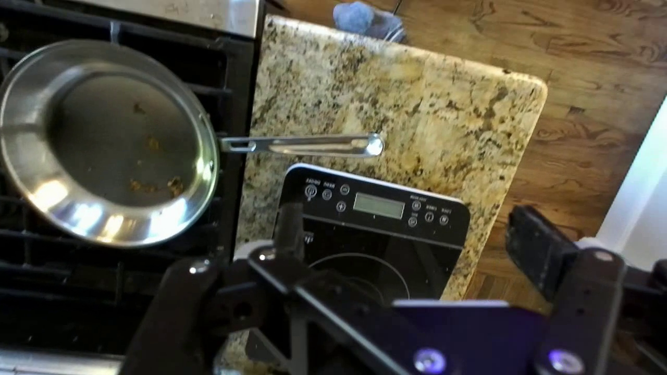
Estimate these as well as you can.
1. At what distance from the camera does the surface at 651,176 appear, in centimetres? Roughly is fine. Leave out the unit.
164
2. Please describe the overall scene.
The photo looks down on a kitchen area from a robotic gripper, whose dark jaws occupy the lower part of the view. A metal pan rests on a black stove at the left, beside a speckled stone countertop that holds a portable cooktop with a control panel. A wooden floor is visible beyond the counter.
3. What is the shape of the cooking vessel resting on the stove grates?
Round, with a straight handle
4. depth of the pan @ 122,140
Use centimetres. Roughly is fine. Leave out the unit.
53
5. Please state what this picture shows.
The picture shows a kitchen viewed from above, with a pan on a stove, a portable cooktop on a stone counter, and a dark gripper in the foreground.
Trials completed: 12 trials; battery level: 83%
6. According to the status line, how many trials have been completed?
12 trials
